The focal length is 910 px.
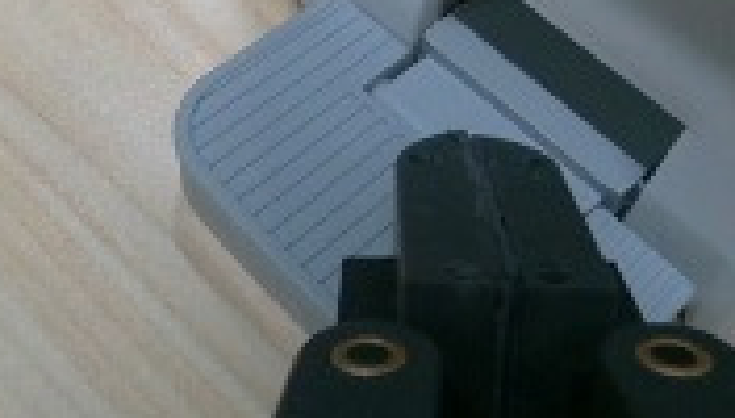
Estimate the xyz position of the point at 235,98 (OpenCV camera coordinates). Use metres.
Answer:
(-0.018, -0.015, 0.126)

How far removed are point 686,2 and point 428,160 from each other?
1.28 inches

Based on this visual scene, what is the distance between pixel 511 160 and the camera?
0.099 m

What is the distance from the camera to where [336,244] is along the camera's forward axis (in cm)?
11.5

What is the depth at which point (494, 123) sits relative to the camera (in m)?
0.131

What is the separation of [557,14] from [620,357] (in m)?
0.053

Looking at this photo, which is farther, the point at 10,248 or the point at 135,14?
the point at 135,14

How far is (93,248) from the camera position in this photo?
0.404 feet

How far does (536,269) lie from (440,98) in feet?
0.182

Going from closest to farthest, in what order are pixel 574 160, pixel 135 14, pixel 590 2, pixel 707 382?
1. pixel 707 382
2. pixel 590 2
3. pixel 574 160
4. pixel 135 14

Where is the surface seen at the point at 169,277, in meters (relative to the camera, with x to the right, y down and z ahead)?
(-0.026, 0.009, 0.122)

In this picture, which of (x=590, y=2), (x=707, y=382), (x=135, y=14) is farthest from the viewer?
(x=135, y=14)

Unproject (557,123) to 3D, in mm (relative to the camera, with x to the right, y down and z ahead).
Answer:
(27, -12, 129)

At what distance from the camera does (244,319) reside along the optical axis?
0.395 feet

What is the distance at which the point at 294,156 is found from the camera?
121 millimetres

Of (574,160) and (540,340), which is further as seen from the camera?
(574,160)

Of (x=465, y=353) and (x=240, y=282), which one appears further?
(x=240, y=282)

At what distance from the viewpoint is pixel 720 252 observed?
11.4 cm

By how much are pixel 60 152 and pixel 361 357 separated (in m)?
0.074

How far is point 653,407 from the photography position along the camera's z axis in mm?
66

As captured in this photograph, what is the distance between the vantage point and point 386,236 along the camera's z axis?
0.111m

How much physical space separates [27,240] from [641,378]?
85 mm
